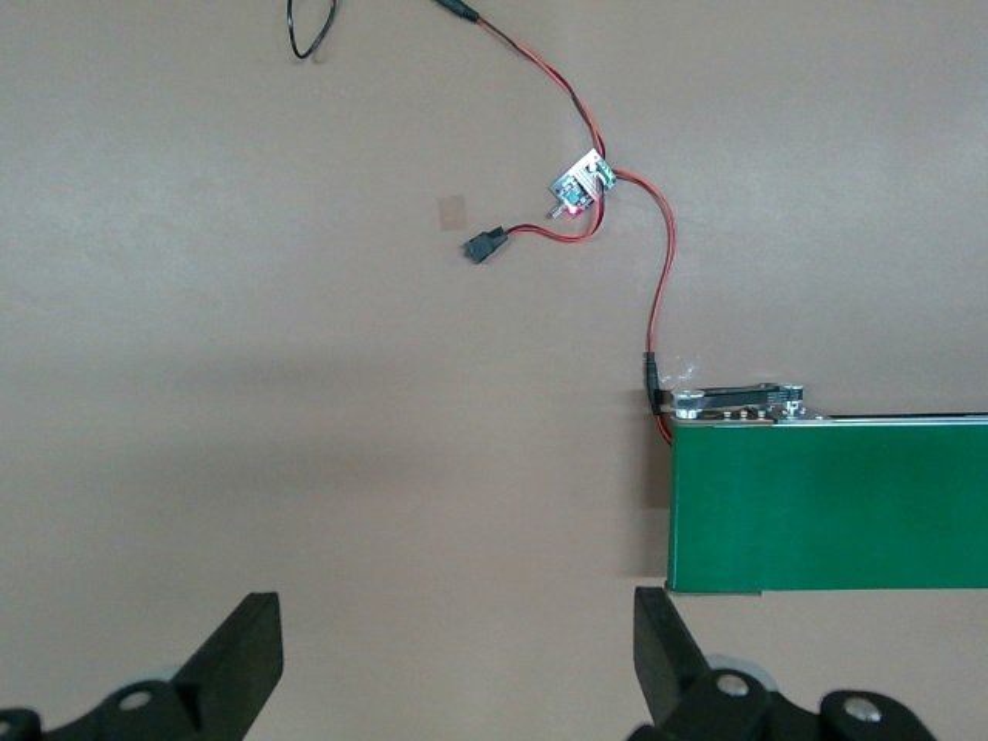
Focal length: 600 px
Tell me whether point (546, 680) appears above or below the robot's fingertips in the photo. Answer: below
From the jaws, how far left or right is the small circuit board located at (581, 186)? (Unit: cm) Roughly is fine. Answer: 8 cm to the right
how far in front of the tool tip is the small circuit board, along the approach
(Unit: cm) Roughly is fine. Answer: 38 cm
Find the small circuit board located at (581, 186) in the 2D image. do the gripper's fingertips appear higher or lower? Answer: lower
